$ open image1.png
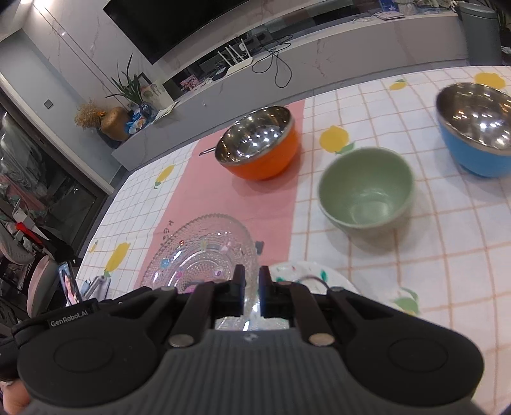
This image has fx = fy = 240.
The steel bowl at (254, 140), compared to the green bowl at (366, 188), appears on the left side in the image.
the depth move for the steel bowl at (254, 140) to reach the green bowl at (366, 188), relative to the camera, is closer
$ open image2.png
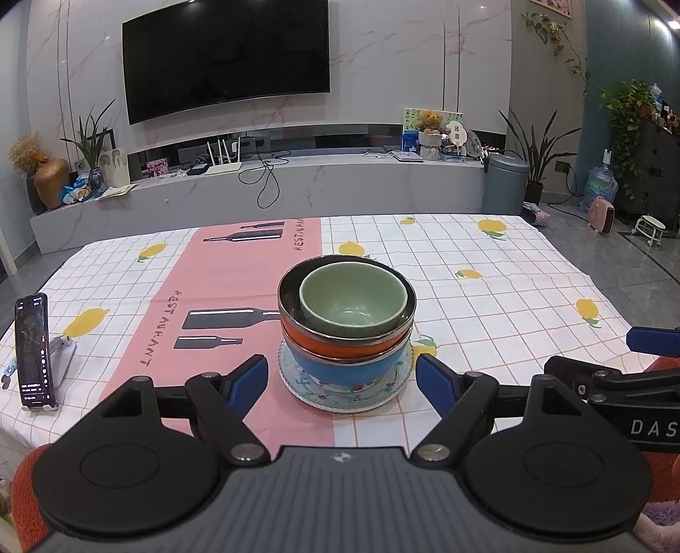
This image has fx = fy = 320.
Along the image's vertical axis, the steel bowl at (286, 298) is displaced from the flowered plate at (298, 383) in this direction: up.
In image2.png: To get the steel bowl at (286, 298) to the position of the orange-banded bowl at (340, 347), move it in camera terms 4.9 cm right, 3.8 cm down and 3.4 cm back.
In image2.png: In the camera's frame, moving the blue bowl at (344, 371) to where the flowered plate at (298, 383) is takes 4.8 cm left, 2.8 cm down and 5.1 cm forward.
